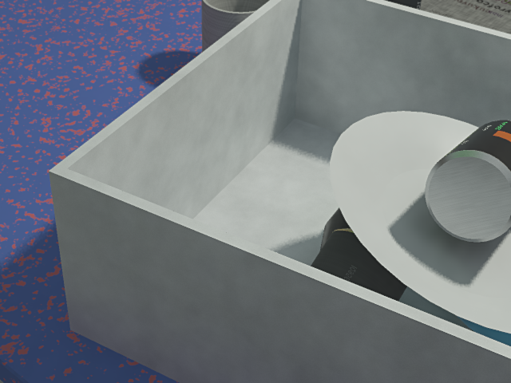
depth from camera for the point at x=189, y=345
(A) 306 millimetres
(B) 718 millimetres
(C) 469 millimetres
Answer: B
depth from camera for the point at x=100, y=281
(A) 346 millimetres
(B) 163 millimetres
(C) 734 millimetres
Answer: C
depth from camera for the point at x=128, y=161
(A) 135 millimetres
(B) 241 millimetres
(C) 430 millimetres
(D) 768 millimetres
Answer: D
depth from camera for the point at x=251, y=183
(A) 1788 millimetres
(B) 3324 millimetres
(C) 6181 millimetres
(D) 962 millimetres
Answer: D
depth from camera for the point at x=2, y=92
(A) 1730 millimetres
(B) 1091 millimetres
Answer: B
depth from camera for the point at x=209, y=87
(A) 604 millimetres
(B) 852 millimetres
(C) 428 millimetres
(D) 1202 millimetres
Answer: B
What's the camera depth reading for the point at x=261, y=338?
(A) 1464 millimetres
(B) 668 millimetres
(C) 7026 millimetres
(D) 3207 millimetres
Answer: B
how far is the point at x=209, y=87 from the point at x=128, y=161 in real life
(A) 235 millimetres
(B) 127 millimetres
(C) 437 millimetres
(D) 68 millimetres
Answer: B
